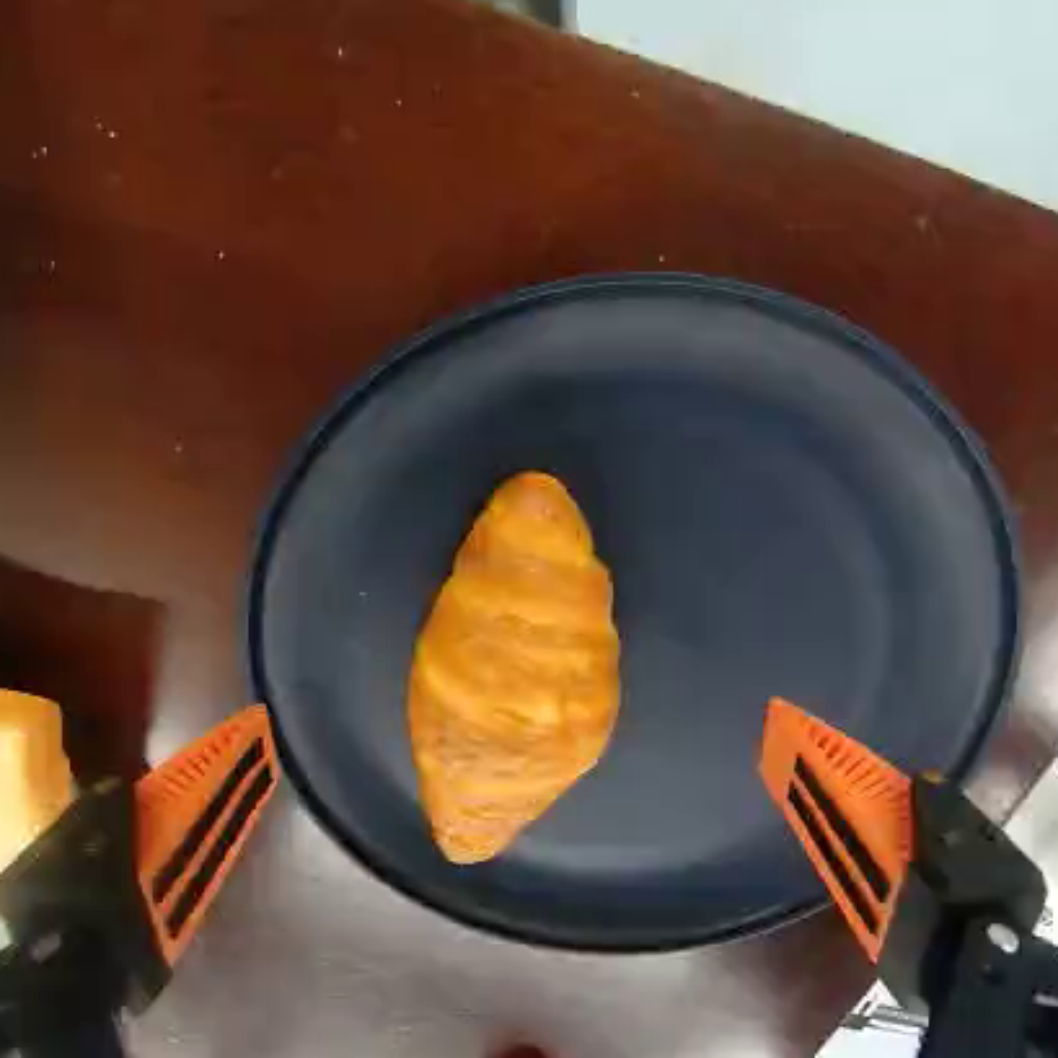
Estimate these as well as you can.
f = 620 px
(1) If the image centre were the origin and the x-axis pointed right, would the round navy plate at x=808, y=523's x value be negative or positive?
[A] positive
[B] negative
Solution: A
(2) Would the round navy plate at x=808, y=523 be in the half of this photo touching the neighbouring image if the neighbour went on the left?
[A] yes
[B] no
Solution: B
